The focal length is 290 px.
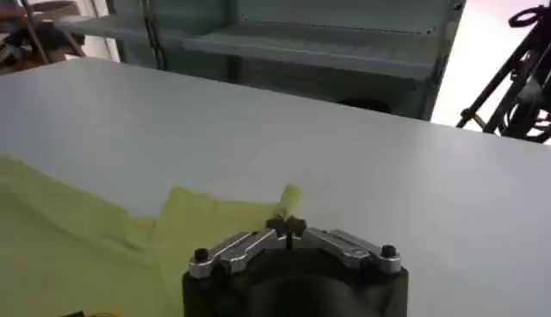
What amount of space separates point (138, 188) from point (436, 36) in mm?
1101

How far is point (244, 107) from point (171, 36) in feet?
2.871

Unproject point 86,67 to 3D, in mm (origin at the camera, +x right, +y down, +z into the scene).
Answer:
(-416, -208, 611)

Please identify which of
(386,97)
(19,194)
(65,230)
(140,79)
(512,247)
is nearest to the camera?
(512,247)

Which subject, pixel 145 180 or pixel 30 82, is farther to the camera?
pixel 30 82

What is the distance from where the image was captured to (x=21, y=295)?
18.3 centimetres

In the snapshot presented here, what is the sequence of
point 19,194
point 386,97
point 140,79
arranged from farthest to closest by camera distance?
point 386,97
point 140,79
point 19,194

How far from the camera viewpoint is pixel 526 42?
2.634ft

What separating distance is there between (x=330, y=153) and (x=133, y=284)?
212mm

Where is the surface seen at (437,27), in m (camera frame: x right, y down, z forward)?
(0.554, -0.474, 0.985)

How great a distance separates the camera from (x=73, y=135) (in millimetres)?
358

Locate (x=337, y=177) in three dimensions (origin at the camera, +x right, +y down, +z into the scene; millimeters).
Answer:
(55, 13, 272)

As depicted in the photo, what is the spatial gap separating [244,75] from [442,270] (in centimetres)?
138.2

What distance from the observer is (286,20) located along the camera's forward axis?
1243mm

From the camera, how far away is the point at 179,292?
0.180m

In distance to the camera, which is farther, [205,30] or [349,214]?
[205,30]

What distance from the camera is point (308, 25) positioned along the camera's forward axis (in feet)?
3.959

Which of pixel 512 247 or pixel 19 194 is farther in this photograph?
pixel 19 194

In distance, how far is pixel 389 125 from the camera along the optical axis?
35.3 centimetres

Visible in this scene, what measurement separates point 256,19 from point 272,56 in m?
0.465

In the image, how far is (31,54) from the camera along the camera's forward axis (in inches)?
80.50

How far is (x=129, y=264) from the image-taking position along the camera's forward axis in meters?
0.198

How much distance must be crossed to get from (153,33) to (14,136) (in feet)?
2.680
